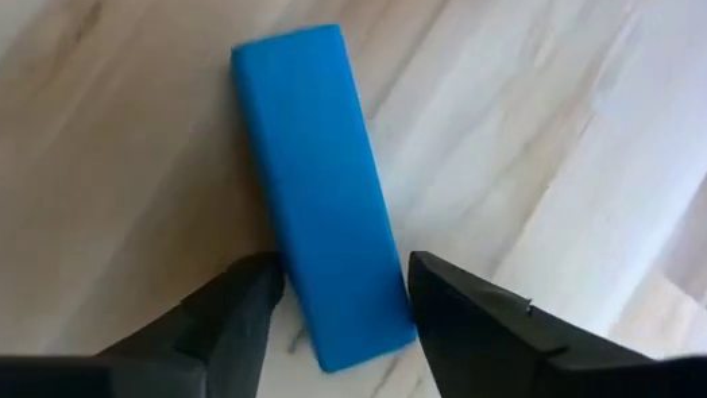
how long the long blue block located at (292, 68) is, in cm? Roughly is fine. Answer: It measures roughly 7 centimetres.
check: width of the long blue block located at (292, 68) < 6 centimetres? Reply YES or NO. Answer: YES.
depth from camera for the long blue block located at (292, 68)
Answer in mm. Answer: It's roughly 90 millimetres from the lens.
